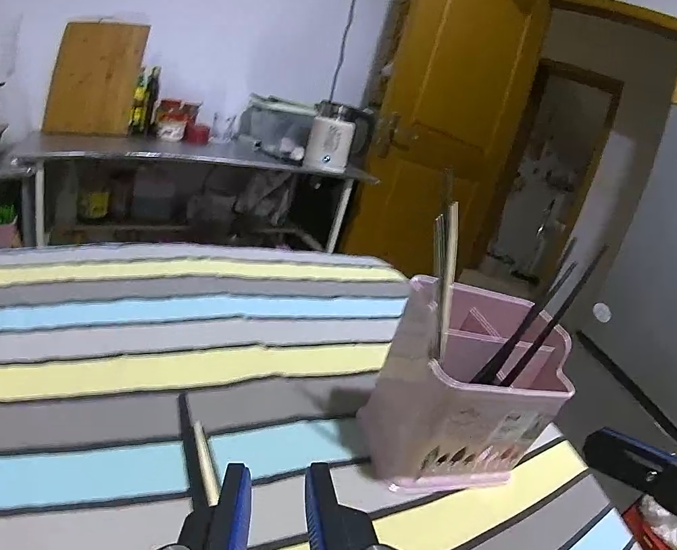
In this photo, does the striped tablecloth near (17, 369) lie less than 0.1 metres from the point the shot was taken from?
no
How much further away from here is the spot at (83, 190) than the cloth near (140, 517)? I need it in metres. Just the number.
1.05
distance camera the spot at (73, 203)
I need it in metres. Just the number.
1.23
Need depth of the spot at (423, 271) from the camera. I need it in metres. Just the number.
2.03
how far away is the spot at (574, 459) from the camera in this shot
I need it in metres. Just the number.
0.39
